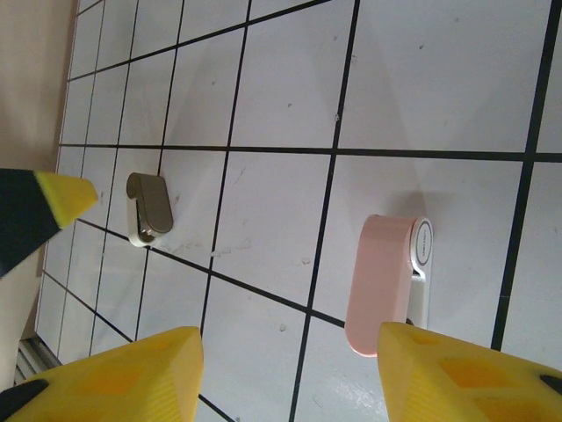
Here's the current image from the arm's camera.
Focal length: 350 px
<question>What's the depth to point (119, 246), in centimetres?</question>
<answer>38.5 centimetres</answer>
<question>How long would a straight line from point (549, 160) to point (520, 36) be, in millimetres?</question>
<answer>58 millimetres</answer>
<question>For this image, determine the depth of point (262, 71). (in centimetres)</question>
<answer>25.8 centimetres</answer>
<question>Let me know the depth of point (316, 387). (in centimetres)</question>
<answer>20.9 centimetres</answer>
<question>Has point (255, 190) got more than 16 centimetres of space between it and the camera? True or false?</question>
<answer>true</answer>
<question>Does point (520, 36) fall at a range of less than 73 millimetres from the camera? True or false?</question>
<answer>false</answer>
